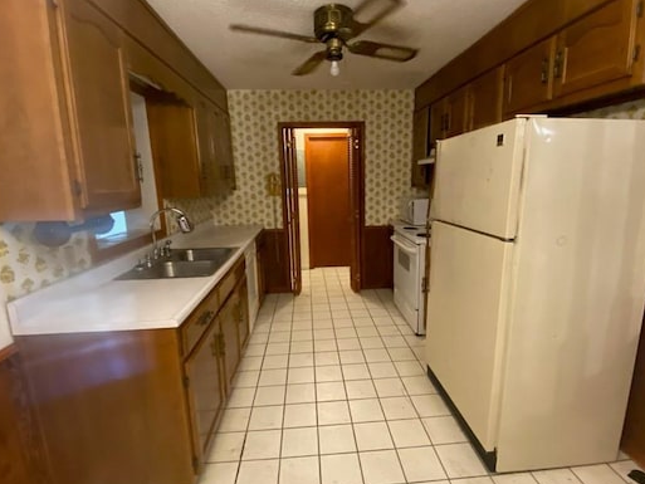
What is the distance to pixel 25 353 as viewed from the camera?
137cm

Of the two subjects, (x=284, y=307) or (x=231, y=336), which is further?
(x=284, y=307)

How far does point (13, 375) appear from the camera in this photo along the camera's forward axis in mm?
1347

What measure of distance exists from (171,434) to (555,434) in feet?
5.72

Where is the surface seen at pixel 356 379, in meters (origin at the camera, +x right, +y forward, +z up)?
(0.24, 2.48, -0.97)

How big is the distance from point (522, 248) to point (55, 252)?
202 centimetres

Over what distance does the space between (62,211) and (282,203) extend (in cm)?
282

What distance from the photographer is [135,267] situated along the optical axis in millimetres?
2240

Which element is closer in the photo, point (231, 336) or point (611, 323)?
point (611, 323)

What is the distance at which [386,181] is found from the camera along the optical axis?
13.2ft

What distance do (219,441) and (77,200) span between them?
4.77ft

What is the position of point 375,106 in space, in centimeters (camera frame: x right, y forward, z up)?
(59, 383, 150)

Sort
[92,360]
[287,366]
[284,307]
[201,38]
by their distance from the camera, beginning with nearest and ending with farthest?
[92,360]
[201,38]
[287,366]
[284,307]

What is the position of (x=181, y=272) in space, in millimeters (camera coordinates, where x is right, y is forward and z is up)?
(-976, 2452, -209)

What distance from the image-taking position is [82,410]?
144cm

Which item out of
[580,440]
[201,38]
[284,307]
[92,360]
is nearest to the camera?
[92,360]

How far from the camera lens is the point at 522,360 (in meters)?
1.55

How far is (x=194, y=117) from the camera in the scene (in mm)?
2599

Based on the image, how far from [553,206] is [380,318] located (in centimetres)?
229

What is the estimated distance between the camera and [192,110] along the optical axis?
2.58 meters

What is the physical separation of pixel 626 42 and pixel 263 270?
11.4 feet

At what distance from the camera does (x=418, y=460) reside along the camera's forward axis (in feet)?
5.78

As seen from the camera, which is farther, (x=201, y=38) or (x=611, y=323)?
(x=201, y=38)
